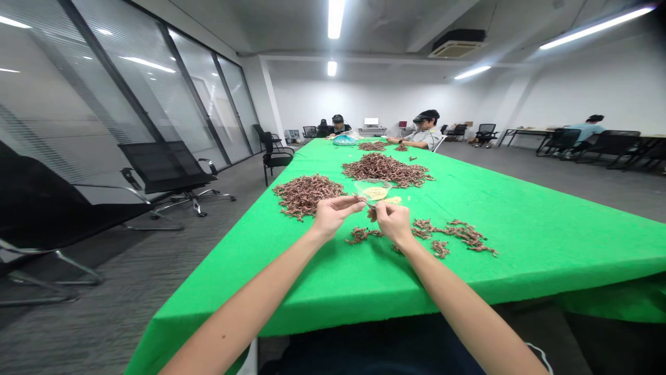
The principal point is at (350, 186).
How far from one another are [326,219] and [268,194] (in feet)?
1.445

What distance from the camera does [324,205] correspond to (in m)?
0.347

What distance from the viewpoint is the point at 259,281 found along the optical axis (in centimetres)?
24.8

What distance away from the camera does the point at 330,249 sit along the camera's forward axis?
1.241 ft

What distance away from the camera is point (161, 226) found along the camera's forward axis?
1660mm

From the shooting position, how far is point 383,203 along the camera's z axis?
355mm

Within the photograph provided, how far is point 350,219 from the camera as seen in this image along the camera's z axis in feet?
1.645

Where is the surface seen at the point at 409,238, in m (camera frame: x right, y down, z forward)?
(0.113, 0.133, 0.318)

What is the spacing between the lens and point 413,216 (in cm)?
51.0

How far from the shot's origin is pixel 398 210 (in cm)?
33.7

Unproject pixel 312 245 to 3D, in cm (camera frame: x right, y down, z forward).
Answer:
(-6.9, 14.1, 29.8)

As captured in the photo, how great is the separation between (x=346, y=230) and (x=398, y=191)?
1.156 feet

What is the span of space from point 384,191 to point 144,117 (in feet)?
9.661

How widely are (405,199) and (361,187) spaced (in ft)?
0.606

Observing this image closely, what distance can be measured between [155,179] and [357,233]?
2689 mm

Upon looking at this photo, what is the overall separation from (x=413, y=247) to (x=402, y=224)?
0.187 feet

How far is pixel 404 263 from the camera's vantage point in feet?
1.155

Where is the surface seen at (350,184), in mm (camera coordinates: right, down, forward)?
(-3, -15, 766)
